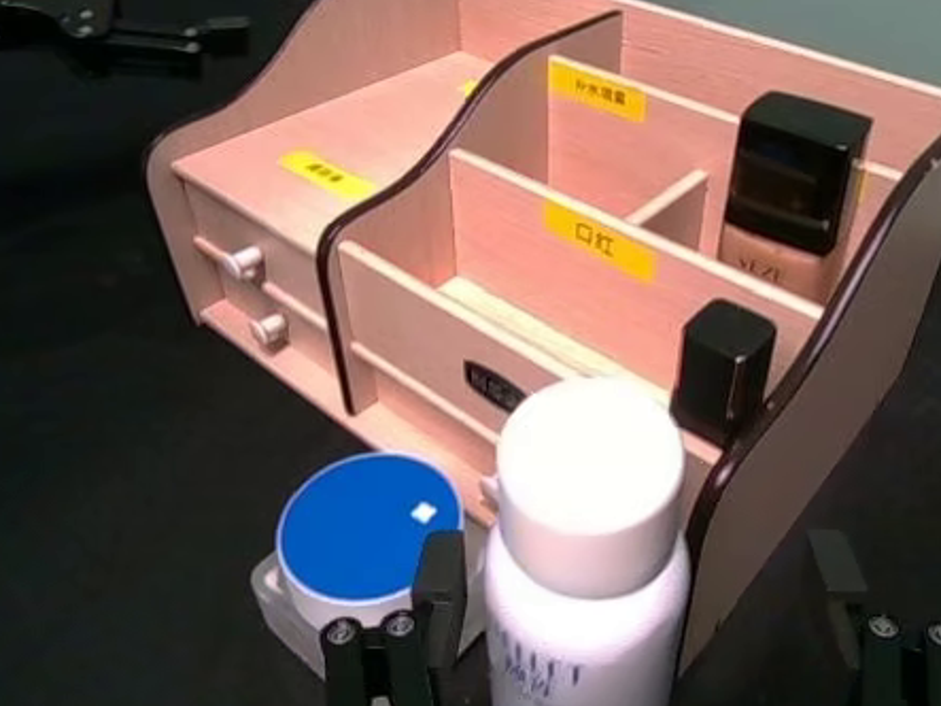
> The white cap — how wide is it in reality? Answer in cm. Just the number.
3.3
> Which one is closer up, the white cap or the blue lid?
white cap
